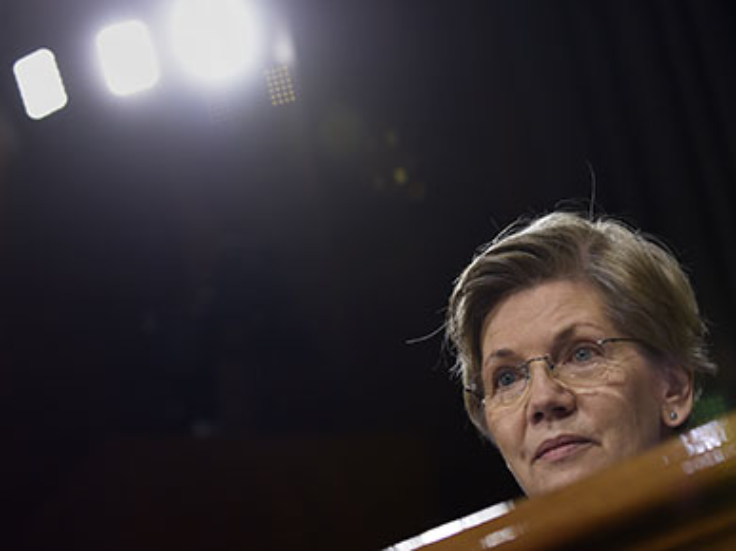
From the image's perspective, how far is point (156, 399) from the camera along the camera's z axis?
300 cm

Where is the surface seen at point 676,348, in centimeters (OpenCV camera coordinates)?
(36, 9, 131)

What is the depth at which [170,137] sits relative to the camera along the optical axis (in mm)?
3148

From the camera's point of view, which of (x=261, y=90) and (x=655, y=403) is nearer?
(x=655, y=403)

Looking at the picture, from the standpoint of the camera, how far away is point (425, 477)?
2721 mm

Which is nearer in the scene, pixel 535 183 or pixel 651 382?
pixel 651 382

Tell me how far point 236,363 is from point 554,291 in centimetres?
180

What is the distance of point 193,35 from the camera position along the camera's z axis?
2990 mm

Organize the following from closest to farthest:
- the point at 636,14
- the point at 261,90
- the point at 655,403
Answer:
the point at 655,403 < the point at 636,14 < the point at 261,90

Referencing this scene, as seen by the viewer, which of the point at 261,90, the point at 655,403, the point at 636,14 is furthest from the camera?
the point at 261,90

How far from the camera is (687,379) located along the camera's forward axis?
1.31 metres

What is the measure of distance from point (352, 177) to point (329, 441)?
2.26 ft

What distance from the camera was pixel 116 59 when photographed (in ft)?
10.1

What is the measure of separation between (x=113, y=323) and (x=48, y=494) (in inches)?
18.9

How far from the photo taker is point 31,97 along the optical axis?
314cm

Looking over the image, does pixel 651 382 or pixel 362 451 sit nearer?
pixel 651 382

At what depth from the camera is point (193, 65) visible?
120 inches

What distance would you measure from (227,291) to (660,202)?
1.19m

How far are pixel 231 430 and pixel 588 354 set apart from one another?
180cm

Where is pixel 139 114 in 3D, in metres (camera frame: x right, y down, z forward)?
(-0.63, -0.44, 3.15)

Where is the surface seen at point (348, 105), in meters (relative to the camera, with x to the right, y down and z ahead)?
(-0.05, -0.44, 2.90)

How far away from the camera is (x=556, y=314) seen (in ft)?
4.23

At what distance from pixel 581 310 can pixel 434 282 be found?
1488mm
